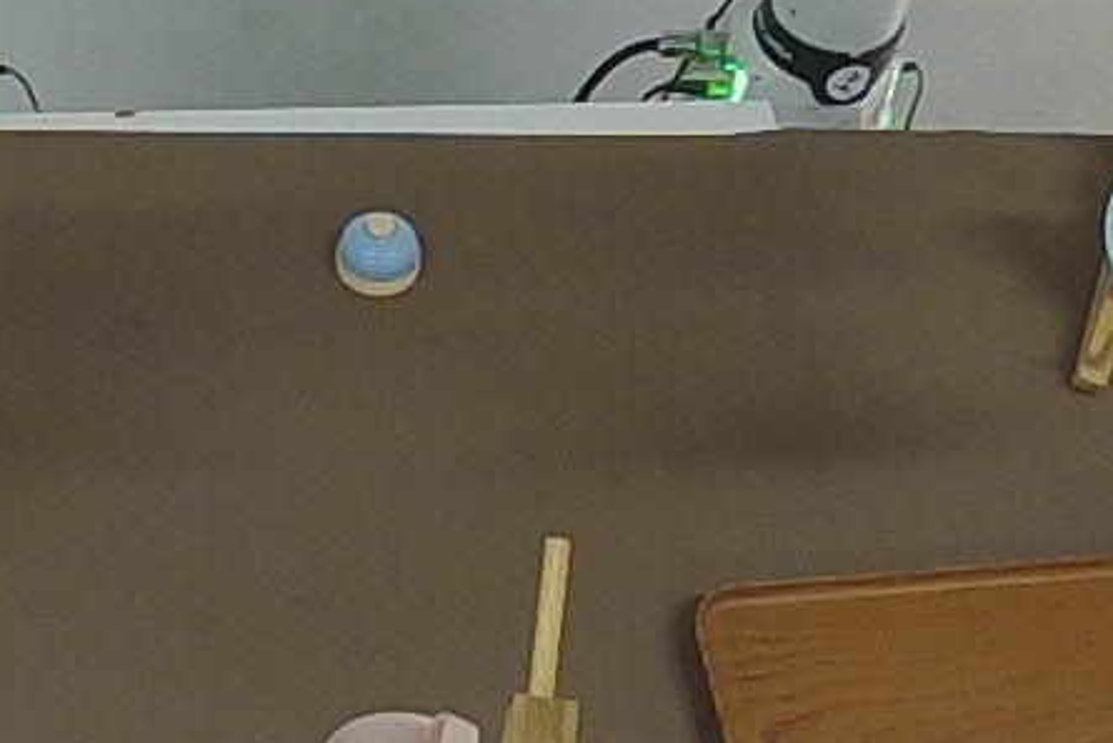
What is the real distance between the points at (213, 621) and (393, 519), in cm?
14.1
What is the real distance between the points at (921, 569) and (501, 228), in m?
0.400
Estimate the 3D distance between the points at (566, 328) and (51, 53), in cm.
105.6
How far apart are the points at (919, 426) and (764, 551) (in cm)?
16.0
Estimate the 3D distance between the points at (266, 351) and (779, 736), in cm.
44.0
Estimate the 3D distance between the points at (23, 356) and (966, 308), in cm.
69.6
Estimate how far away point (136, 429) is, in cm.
107.5
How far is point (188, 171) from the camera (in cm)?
121.8
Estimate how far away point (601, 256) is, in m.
1.173
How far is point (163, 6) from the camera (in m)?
1.913
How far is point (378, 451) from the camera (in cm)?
106.5
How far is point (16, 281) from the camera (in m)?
1.147
